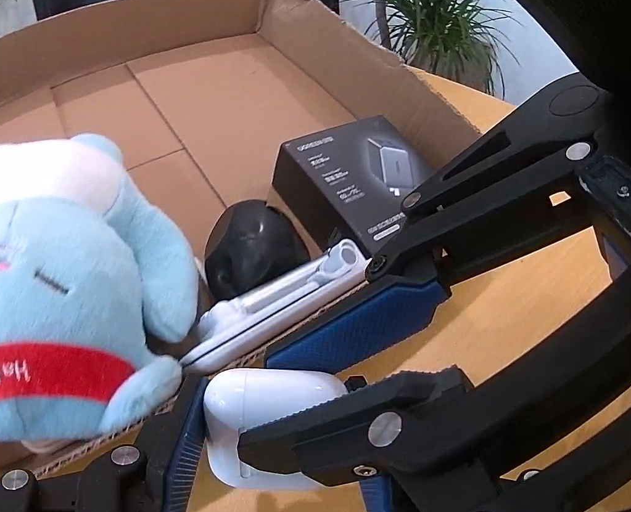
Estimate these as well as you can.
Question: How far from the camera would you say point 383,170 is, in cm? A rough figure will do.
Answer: 26 cm

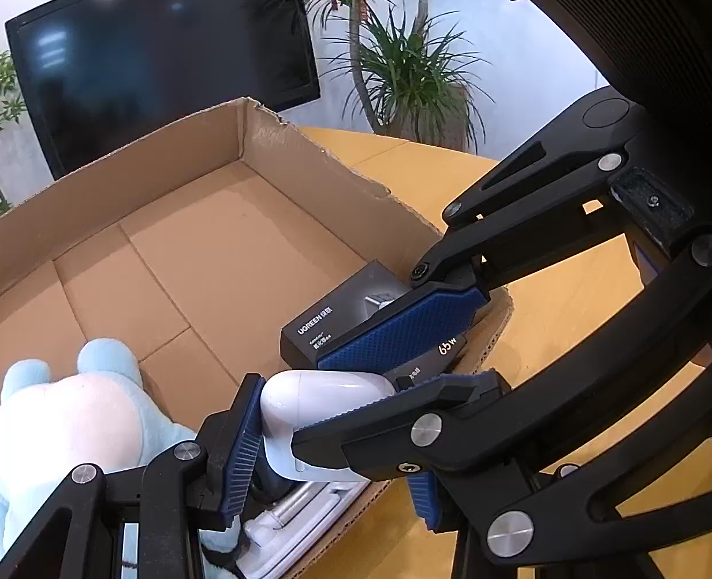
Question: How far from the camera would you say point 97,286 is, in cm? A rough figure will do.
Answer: 27 cm

